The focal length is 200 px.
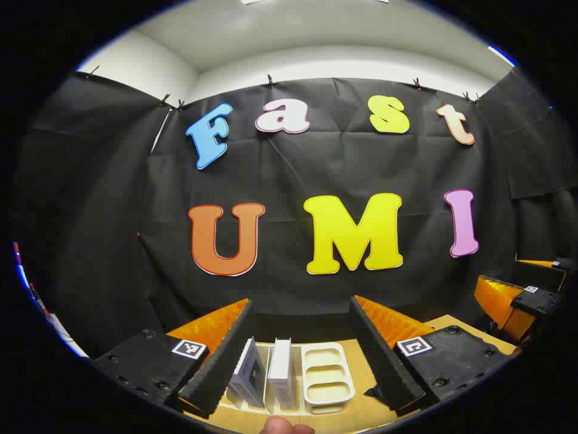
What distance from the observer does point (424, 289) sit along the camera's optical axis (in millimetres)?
537

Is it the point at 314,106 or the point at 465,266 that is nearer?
the point at 465,266

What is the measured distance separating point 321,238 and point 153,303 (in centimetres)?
81.1

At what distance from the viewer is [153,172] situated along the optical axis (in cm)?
70.8

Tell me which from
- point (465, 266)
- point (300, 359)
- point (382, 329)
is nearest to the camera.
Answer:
point (382, 329)

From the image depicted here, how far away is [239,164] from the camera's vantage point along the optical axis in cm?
71.4

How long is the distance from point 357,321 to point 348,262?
50.8 centimetres

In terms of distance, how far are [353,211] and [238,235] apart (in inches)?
16.02

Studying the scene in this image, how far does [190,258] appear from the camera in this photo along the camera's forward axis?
26.09 inches

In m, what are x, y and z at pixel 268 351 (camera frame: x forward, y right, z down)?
(0.352, -0.059, 0.363)

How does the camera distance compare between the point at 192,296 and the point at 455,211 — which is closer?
the point at 455,211

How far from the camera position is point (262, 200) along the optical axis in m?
0.675

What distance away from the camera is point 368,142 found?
0.645m

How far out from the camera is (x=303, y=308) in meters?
0.595

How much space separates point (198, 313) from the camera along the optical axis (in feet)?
2.112

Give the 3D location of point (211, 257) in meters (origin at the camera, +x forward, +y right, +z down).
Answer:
(0.656, -0.289, 0.166)

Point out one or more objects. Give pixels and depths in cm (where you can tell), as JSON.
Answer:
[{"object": "cloth wall", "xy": [318, 175], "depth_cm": 65.2}, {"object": "bookshelf", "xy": [325, 374]}]

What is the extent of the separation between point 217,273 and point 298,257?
0.311 meters
